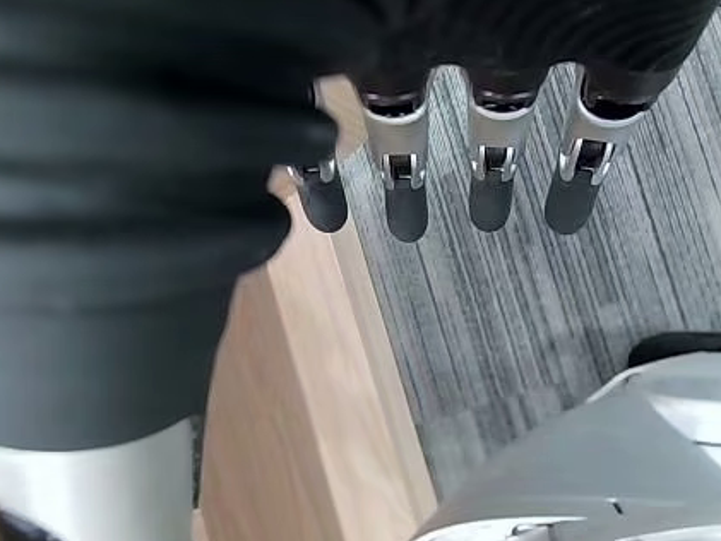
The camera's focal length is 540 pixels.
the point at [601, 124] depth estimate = 0.140 m
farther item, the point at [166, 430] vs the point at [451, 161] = the point at [451, 161]
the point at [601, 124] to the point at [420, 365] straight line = 0.561 m
